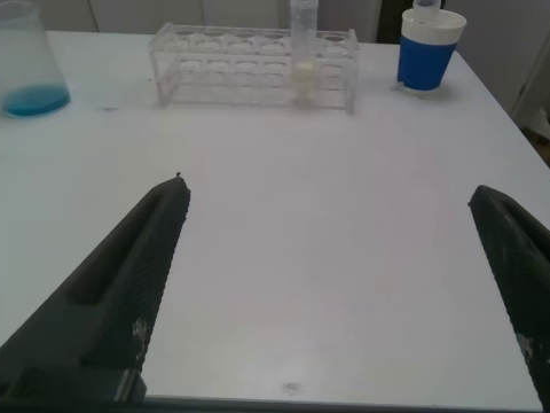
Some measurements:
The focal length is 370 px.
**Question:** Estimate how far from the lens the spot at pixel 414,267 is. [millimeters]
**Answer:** 276 millimeters

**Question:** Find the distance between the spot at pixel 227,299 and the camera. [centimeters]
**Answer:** 26.0 centimeters

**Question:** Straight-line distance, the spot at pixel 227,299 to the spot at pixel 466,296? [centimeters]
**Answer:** 17.0 centimeters

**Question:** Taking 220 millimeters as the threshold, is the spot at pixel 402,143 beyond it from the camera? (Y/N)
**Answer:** Y

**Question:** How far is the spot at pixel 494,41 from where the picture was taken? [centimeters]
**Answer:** 135.5 centimeters

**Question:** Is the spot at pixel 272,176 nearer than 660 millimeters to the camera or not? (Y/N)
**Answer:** Y

